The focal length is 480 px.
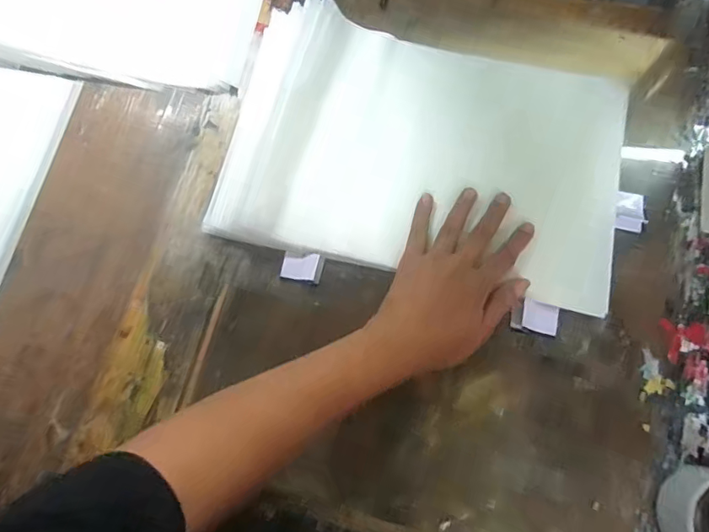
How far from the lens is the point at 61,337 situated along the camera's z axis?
468 mm

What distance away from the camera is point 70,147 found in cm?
51.5

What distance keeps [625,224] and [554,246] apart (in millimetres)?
81

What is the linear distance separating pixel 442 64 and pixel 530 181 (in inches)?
6.25

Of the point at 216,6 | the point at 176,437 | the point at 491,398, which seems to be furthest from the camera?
the point at 216,6

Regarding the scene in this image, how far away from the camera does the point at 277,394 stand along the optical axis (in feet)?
1.205

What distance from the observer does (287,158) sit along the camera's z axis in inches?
17.93

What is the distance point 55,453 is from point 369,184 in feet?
1.242

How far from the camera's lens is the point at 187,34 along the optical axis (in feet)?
2.657

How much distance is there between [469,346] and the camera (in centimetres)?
41.7

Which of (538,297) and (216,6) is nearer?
(538,297)

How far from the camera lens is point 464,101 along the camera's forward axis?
0.492 meters

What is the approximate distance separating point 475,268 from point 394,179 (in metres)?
0.120

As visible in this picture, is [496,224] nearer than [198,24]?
Yes

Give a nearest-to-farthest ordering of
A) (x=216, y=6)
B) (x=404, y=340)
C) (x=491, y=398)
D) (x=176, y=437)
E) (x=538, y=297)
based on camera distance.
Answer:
(x=176, y=437), (x=404, y=340), (x=538, y=297), (x=491, y=398), (x=216, y=6)

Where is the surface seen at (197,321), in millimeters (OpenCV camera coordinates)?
(-151, 52, 467)

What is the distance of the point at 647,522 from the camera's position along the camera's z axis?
409 mm

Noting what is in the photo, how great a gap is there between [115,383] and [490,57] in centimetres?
50.5

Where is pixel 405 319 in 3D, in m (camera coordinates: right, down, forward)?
(0.043, 0.044, 0.405)

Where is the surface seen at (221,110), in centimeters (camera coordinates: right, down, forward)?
(-14.5, -17.1, 51.1)

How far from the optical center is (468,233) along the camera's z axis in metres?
0.452

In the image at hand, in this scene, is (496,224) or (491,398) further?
(491,398)
